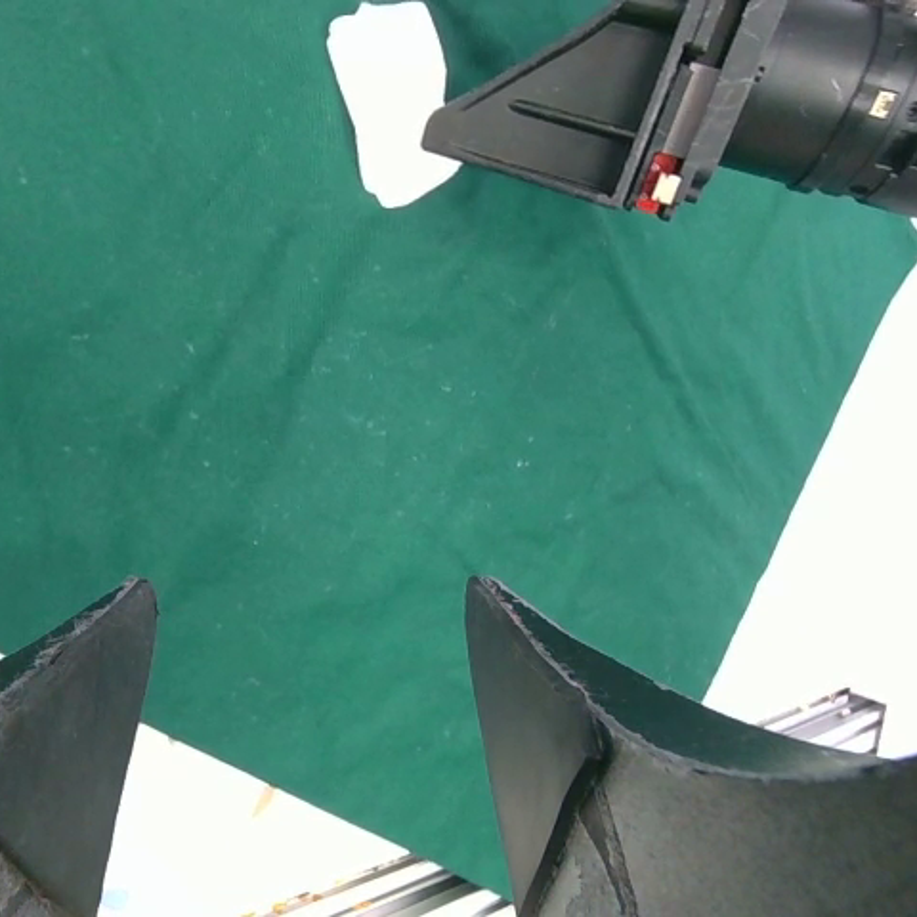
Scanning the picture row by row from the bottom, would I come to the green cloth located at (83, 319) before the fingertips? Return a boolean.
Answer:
False
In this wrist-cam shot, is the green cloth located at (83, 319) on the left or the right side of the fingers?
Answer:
left
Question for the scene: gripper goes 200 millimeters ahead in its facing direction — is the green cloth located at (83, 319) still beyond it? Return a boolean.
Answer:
False
